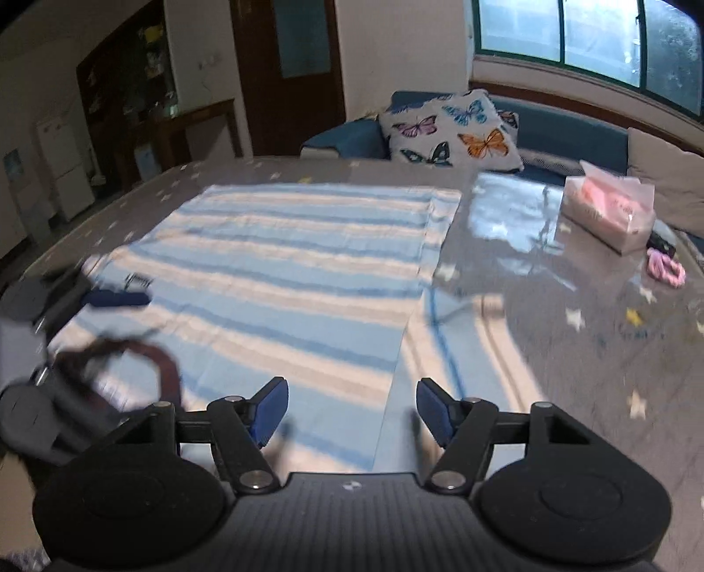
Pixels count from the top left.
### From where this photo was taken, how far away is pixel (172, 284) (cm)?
I'd estimate 32.0 cm.

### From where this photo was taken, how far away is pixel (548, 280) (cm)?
I'd estimate 27.5 cm.

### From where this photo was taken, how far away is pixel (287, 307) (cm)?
I'd estimate 27.3 cm.

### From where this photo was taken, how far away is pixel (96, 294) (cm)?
I'd estimate 18.9 cm.

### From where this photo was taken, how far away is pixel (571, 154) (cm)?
I'd estimate 132.0 cm.

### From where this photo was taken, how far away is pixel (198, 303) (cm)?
I'd estimate 29.0 cm.

